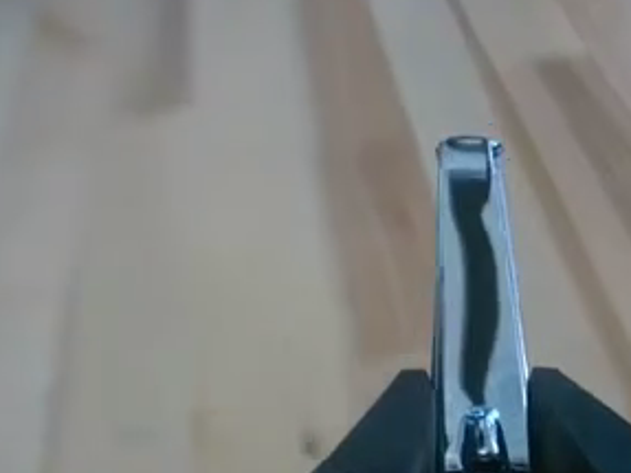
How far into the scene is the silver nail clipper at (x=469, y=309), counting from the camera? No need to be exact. Somewhere near 0.11 m.
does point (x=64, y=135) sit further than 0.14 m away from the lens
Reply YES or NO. YES
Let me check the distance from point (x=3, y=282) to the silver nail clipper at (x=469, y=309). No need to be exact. The distance is about 0.21 m.
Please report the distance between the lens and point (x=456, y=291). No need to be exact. About 0.11 m.
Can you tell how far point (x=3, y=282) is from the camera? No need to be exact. The depth is 0.27 m.
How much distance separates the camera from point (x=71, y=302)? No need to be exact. Its depth is about 0.26 m.
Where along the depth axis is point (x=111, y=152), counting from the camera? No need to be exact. Roughly 0.31 m.
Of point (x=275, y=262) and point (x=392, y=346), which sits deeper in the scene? point (x=275, y=262)
